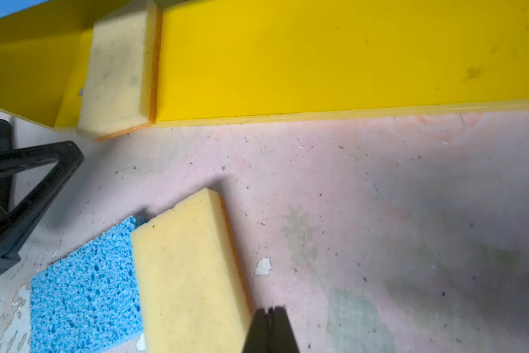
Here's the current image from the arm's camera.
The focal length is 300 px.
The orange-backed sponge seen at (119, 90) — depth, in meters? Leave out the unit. 0.250
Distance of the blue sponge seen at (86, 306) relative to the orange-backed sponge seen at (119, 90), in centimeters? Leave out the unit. 15.9
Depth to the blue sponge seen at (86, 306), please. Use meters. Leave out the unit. 0.225
